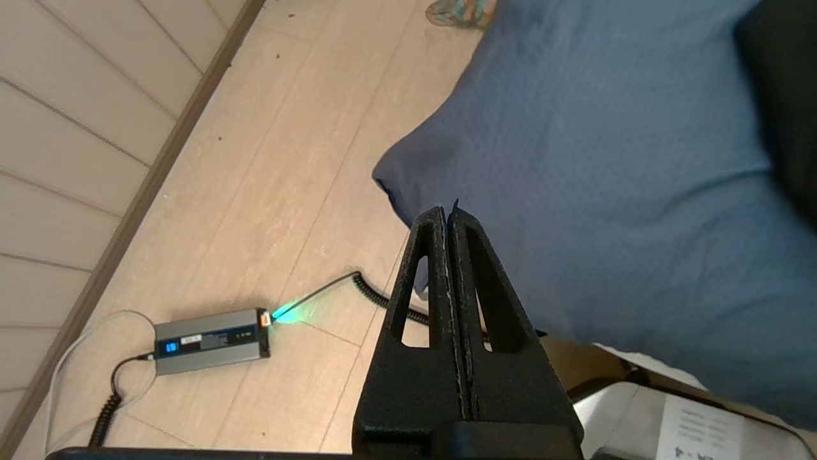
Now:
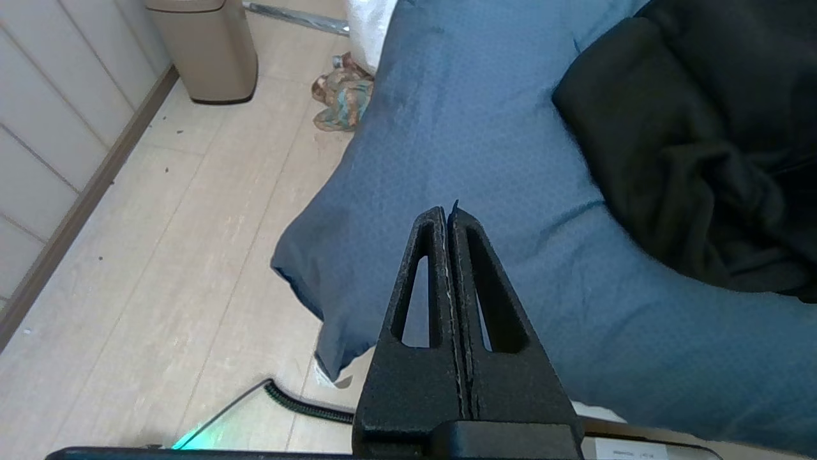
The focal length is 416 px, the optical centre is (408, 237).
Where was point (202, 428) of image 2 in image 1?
[298, 303]
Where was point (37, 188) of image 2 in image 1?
[170, 67]
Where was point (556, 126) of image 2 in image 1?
[724, 69]
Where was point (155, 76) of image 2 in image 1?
out of view
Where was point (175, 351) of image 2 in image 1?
[279, 231]
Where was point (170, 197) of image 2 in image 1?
[280, 85]
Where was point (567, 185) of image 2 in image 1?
[718, 146]
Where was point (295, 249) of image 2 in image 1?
[398, 167]
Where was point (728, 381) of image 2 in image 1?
out of view
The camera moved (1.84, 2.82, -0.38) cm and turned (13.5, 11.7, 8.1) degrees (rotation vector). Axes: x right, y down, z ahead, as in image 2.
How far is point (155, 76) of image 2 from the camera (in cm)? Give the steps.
In image 1: out of view, so can't triangulate
Depth by eye ≈ 138.9 cm
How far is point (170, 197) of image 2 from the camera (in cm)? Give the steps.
In image 1: (280, 85)
Lens distortion: small
With the camera's turn undone = (280, 85) rotated by (-13.5, -11.7, -8.1) degrees = (174, 206)
Shift in y = 206 - 197 = 9 px, too small to triangulate
Depth by eye ≈ 126.8 cm
